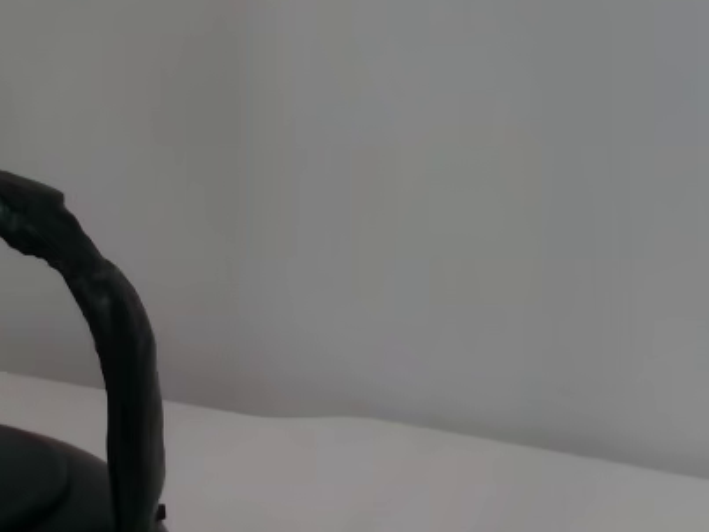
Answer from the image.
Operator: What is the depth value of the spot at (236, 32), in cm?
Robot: It's 53.5 cm away.
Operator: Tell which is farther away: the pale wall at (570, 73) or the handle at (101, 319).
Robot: The pale wall is the farther one.
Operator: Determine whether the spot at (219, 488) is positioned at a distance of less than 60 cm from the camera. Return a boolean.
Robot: True
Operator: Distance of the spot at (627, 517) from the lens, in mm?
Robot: Approximately 449 mm.
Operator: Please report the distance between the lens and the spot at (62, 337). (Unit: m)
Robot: 0.605 m.
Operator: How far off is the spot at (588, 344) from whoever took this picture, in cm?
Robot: The spot at (588, 344) sits about 51.5 cm away.
